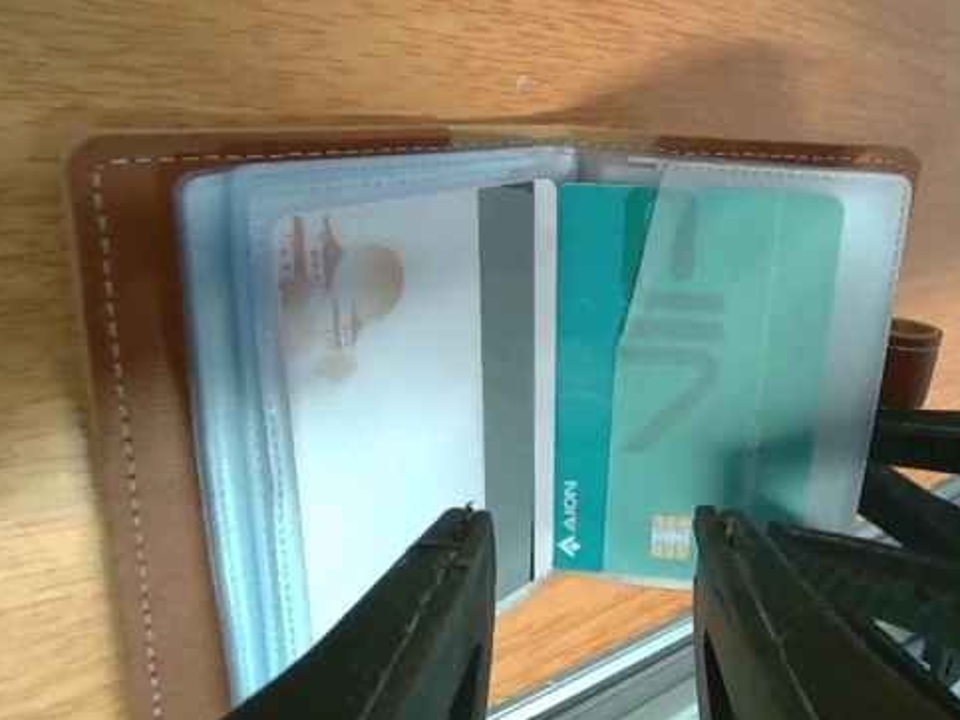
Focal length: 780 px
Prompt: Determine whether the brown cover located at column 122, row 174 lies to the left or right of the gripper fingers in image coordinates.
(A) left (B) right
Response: A

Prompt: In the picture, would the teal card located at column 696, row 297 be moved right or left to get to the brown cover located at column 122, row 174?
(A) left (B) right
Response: A

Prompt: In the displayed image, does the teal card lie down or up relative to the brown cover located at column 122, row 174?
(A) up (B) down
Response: B

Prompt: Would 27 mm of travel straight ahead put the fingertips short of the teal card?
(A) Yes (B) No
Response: A

